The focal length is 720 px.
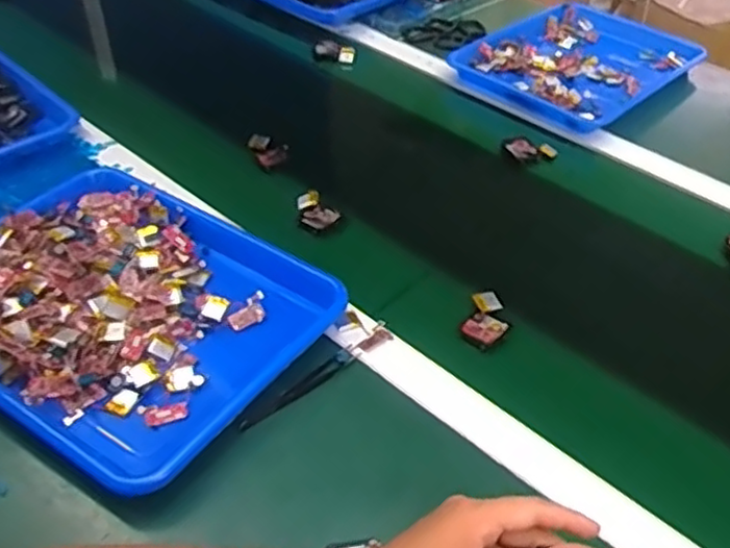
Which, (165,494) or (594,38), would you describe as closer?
(165,494)

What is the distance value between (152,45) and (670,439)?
1.286 metres

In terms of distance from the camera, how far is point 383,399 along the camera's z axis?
568 millimetres

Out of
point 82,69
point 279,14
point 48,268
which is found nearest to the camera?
point 48,268

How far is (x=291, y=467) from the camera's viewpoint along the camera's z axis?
1.766 ft

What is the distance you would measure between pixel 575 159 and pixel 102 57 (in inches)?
39.26

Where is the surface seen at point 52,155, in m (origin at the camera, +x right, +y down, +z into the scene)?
(-0.339, -0.128, 0.813)

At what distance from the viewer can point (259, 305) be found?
2.054ft

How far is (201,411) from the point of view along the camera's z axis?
0.548 m

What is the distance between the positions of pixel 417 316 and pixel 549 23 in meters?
0.627

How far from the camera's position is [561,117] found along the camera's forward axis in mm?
869

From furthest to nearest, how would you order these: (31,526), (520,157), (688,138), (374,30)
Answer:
1. (374,30)
2. (688,138)
3. (520,157)
4. (31,526)

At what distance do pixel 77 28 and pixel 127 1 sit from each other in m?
0.129

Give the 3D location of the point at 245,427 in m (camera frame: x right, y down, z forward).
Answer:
(-0.091, 0.118, 0.553)

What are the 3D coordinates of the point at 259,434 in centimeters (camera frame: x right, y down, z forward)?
(-8.0, 12.4, 55.5)

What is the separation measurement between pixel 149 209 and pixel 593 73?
610 millimetres

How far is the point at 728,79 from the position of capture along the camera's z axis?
38.13 inches

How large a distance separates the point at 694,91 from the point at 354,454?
74.0cm

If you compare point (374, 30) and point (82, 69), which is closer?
point (374, 30)

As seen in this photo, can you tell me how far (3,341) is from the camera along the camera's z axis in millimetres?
557

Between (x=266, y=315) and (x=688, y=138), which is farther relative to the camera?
(x=688, y=138)

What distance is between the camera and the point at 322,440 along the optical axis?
0.550 m

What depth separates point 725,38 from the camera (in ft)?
7.065
